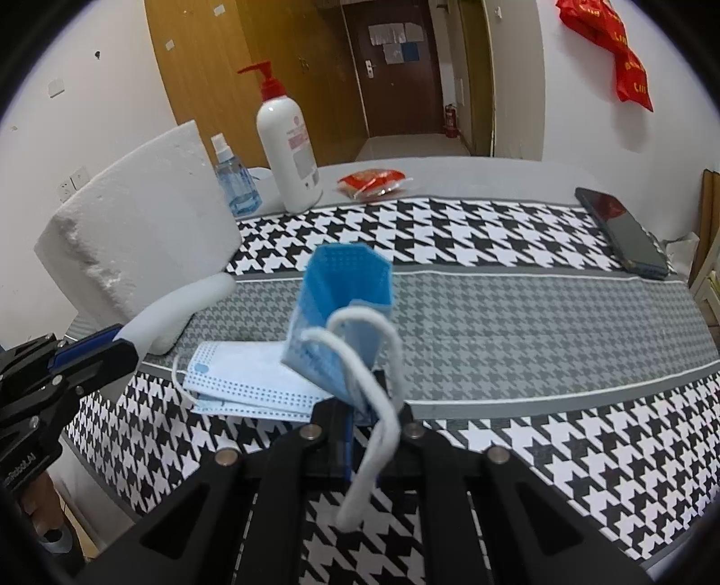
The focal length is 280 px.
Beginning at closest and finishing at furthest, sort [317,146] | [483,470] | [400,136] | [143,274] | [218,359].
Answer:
[483,470], [218,359], [143,274], [317,146], [400,136]

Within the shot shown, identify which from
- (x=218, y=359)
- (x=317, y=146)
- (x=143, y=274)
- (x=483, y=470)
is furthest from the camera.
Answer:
(x=317, y=146)

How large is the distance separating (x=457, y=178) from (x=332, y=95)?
233.1cm

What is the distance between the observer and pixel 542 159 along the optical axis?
892 millimetres

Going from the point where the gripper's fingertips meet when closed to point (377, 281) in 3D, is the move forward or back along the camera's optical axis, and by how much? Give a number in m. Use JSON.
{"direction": "back", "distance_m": 0.046}

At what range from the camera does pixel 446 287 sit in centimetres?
19.7

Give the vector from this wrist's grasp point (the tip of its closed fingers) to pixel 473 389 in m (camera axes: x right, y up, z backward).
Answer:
(0.063, -0.011, -0.013)

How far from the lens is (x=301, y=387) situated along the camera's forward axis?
13.0 cm

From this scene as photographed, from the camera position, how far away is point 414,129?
306.6 centimetres

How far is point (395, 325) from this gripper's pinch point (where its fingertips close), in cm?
6.3

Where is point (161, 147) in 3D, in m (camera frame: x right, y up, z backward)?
(-0.174, 0.138, -0.163)

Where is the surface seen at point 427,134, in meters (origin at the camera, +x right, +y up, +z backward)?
(0.873, 2.246, -3.033)

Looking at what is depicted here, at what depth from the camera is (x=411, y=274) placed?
213mm

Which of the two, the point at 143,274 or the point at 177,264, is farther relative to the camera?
the point at 177,264

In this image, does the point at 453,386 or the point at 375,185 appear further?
the point at 375,185

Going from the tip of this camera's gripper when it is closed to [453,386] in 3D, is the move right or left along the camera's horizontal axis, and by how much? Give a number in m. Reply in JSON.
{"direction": "right", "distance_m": 0.052}

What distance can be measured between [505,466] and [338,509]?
9.1 centimetres

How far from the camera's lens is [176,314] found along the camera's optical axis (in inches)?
4.90

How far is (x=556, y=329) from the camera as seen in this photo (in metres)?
0.154

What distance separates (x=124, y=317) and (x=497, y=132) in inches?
81.41

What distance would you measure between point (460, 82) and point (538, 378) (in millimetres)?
3315

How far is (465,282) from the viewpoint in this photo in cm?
19.8

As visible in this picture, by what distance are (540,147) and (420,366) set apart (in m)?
1.286

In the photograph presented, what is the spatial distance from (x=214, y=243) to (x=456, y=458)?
282mm

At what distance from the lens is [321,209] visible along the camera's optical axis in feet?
1.054

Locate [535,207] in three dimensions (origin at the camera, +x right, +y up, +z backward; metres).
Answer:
(0.200, 0.113, -0.255)

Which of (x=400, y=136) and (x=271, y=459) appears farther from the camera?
(x=400, y=136)
